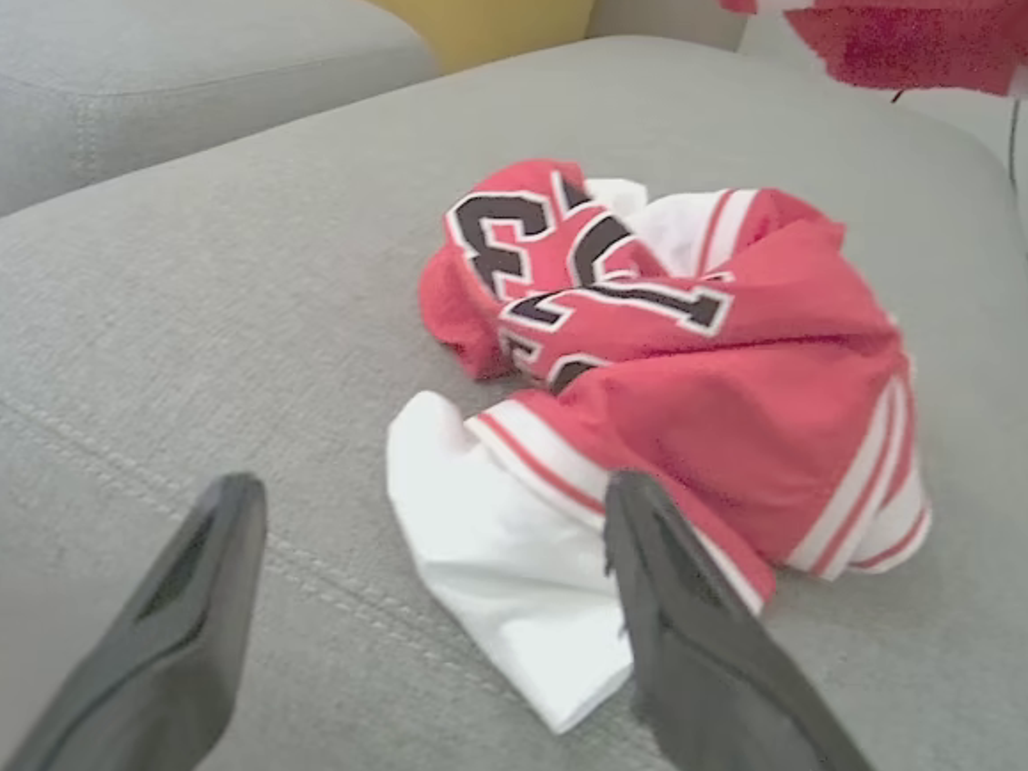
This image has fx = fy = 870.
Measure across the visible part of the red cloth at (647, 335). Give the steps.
Actual span ≈ 17.5 cm
Edge pixels: (448, 242), (917, 462)
Span in the image = sqrt((917 - 448)^2 + (462 - 242)^2) = 518 px
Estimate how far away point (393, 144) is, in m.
0.545
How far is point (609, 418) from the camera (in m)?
0.250
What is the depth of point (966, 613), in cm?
30.7
